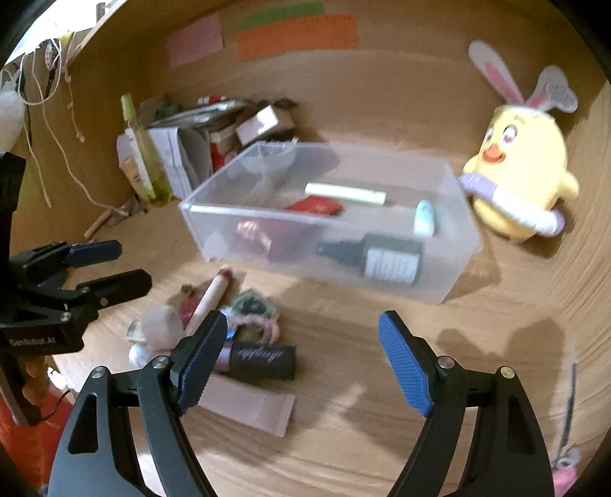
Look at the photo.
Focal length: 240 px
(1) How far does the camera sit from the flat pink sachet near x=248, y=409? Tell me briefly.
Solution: Somewhere near 13cm.
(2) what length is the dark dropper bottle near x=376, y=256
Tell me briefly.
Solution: I make the dark dropper bottle near x=376, y=256 about 8cm.
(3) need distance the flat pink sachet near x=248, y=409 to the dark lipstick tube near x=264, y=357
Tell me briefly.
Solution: It comes to 4cm.
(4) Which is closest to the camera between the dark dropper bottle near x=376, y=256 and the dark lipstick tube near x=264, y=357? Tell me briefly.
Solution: It's the dark lipstick tube.
